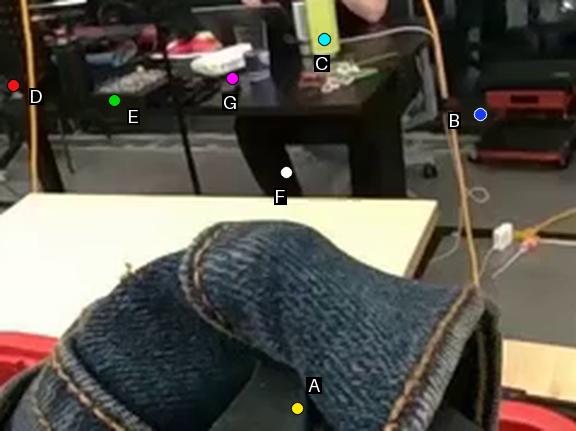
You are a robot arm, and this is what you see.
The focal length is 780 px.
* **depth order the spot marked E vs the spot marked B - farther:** the spot marked B
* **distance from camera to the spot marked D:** 2.2 metres
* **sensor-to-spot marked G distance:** 2.1 metres
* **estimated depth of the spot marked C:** 2.1 metres
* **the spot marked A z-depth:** 0.1 metres
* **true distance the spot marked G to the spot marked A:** 2.0 metres
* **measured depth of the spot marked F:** 2.2 metres
